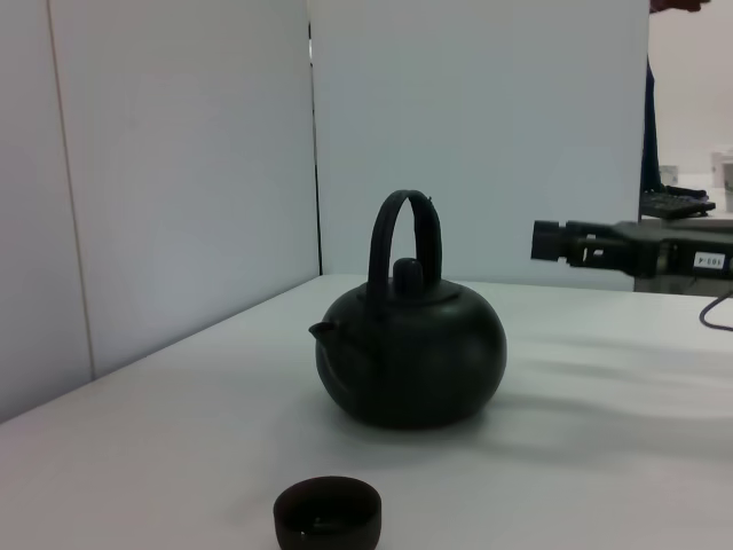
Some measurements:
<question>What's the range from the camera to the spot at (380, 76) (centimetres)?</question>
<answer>90.3 centimetres</answer>
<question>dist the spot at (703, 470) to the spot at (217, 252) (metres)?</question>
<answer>0.524 metres</answer>
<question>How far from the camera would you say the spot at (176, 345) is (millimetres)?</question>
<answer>696 millimetres</answer>
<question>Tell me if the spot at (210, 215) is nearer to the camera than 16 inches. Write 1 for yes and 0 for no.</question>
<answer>0</answer>
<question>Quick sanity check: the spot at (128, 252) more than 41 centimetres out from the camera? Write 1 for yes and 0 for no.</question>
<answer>1</answer>
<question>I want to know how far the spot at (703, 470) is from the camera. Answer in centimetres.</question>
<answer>41.2 centimetres</answer>
